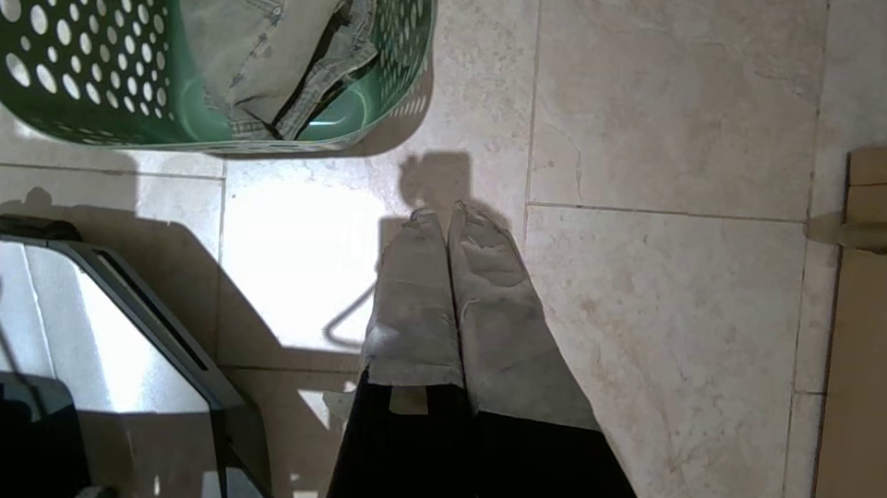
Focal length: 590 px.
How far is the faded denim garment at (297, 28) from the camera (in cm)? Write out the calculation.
Real size ~ 18.4 cm
Edge pixels: (185, 28), (370, 28)
Apparent size = 370 - 185 = 185 px
Depth = focal length * real size / apparent size = 590 * 18.4 / 185 = 58.7 cm
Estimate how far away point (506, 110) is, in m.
0.667
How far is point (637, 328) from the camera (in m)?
0.690
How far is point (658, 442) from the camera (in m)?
0.698
